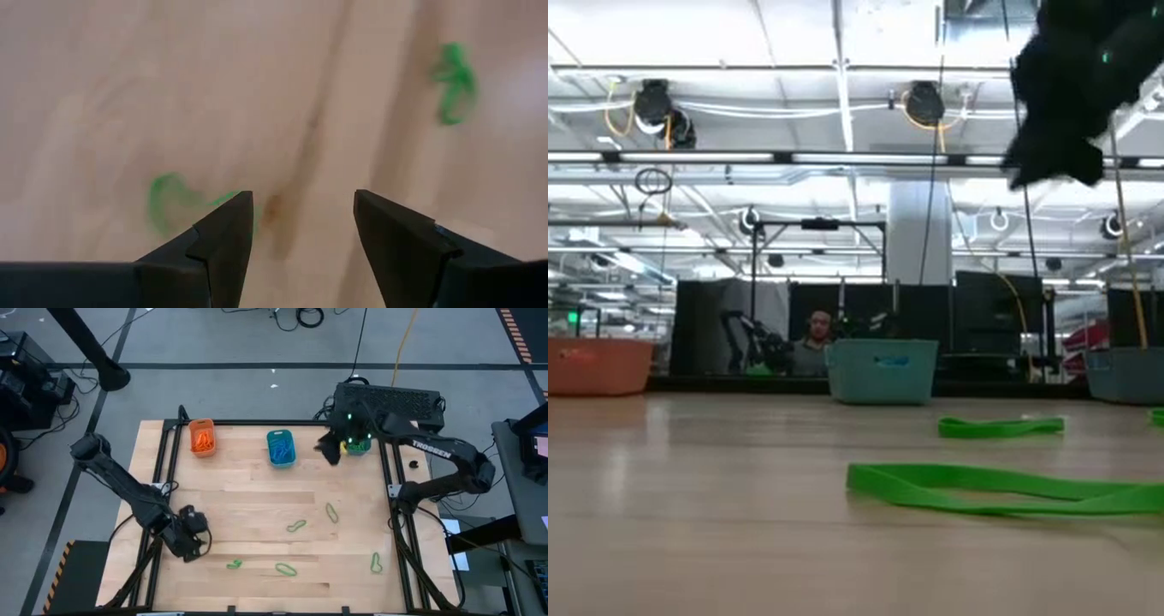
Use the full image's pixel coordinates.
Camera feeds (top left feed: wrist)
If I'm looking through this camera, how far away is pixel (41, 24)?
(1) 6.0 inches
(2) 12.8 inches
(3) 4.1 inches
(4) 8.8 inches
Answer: 1
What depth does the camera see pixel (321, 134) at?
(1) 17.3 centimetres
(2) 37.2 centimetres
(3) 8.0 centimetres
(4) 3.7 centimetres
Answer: 1
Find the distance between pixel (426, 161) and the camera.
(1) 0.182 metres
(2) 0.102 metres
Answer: 1
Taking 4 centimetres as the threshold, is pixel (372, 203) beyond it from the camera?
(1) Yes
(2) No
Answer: 1
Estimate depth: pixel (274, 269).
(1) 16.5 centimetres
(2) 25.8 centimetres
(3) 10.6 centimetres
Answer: 1
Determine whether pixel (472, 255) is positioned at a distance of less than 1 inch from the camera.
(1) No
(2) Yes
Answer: 1
